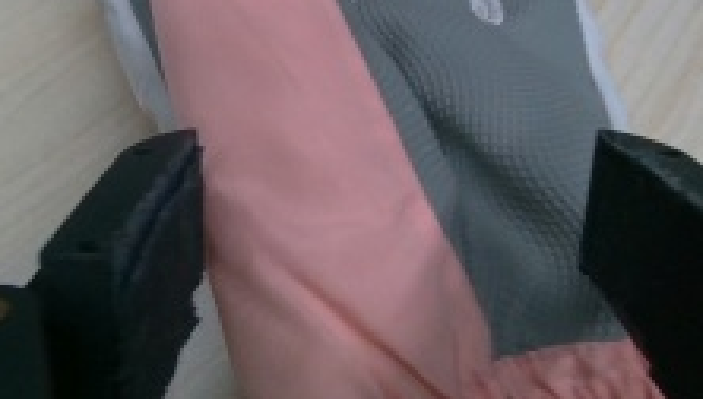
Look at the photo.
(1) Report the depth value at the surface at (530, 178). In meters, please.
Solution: Estimated at 0.106 m.
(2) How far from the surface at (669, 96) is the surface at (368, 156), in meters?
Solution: roughly 0.115 m
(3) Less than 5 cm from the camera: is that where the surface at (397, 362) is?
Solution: no
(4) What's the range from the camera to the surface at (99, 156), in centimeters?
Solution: Around 16.0 cm.
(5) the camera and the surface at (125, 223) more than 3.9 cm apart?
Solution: yes
